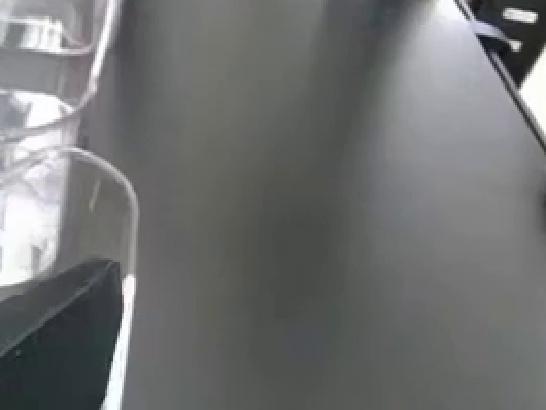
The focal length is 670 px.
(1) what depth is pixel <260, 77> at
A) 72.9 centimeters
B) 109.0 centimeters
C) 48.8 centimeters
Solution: C
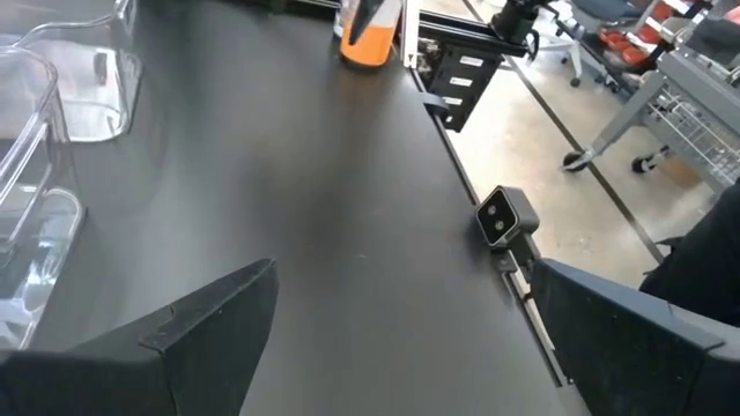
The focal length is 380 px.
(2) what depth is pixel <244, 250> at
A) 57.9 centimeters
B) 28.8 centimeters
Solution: B
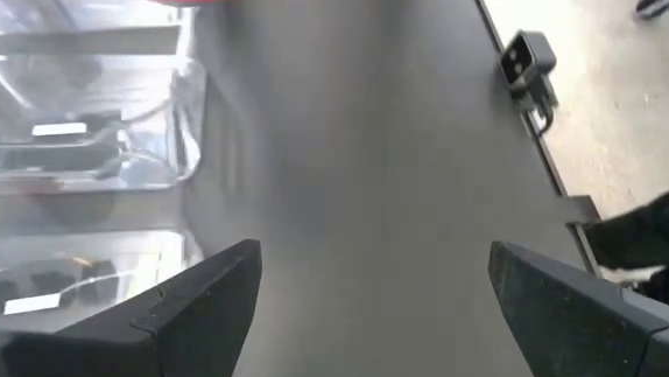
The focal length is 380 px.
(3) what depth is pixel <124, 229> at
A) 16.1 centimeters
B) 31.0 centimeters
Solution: B
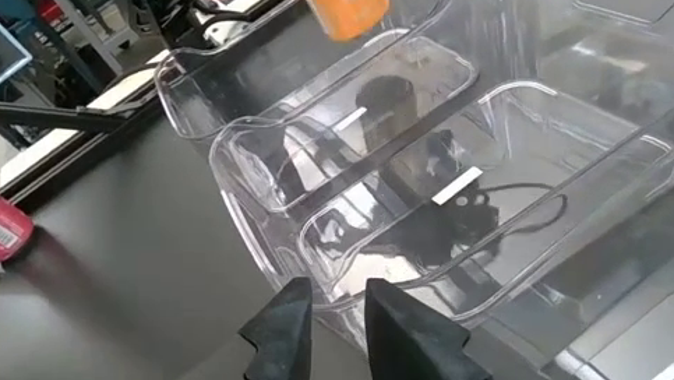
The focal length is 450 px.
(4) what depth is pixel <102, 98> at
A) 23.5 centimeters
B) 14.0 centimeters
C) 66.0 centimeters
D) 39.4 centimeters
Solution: C
